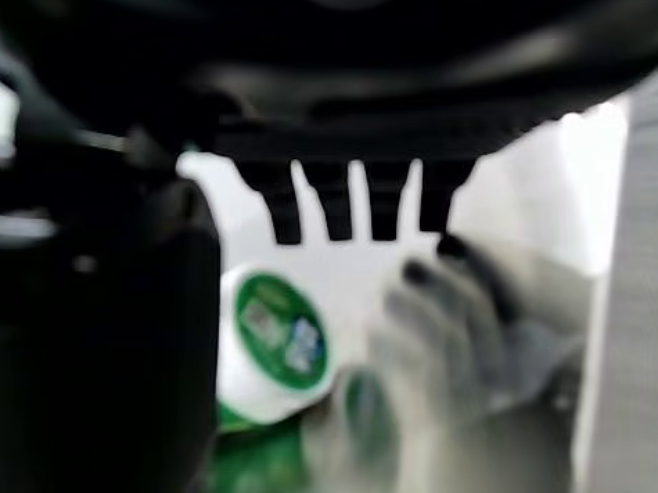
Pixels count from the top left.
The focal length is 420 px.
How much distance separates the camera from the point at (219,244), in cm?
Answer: Roughly 7.2 centimeters.
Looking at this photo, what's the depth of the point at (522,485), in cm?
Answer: Approximately 8.6 centimeters.
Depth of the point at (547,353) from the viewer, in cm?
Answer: Roughly 10.4 centimeters from the viewpoint.
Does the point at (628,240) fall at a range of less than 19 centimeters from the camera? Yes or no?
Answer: yes
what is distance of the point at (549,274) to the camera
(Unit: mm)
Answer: Depth: 120 millimeters.
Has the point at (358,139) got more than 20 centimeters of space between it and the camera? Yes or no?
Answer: no
